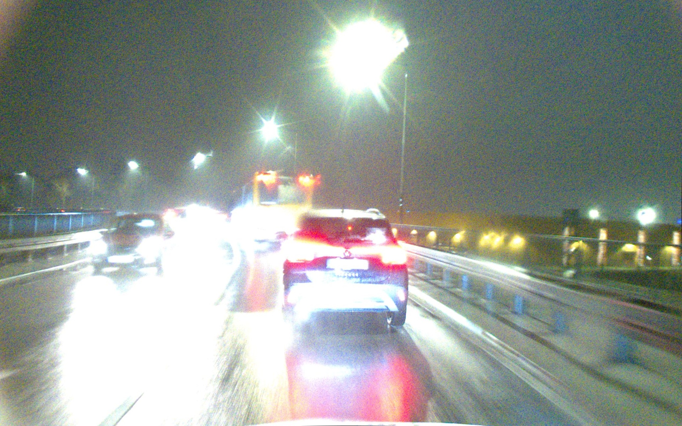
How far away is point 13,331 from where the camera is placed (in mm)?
7402

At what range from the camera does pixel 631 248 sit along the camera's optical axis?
33.7 ft

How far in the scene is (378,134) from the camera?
696cm

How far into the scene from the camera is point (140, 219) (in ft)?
54.4

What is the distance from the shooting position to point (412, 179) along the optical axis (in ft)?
22.8

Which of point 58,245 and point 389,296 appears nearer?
point 389,296

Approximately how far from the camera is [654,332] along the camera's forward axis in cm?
474

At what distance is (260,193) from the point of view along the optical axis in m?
23.2

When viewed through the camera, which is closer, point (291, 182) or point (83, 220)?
point (291, 182)

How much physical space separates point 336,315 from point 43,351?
326 centimetres

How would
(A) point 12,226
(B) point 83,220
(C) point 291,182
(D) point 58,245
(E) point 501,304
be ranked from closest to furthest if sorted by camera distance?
(E) point 501,304 → (D) point 58,245 → (A) point 12,226 → (C) point 291,182 → (B) point 83,220

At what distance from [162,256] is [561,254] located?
32.3 ft

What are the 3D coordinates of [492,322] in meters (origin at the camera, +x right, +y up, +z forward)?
(1.97, -1.46, 7.76)

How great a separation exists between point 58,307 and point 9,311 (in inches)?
29.0

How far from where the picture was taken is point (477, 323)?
781cm

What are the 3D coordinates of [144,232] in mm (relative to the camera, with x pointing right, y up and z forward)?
(-6157, -671, 17440)

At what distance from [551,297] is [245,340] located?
11.9ft

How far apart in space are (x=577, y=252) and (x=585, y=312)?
6724 millimetres

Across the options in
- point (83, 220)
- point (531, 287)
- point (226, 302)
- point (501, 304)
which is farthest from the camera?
point (83, 220)

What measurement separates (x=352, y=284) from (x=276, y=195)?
16.8 meters

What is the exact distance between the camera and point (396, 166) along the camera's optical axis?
22.6 ft

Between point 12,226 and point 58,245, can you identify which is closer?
point 58,245

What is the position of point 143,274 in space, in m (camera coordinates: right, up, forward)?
(-5.20, -1.59, 14.68)
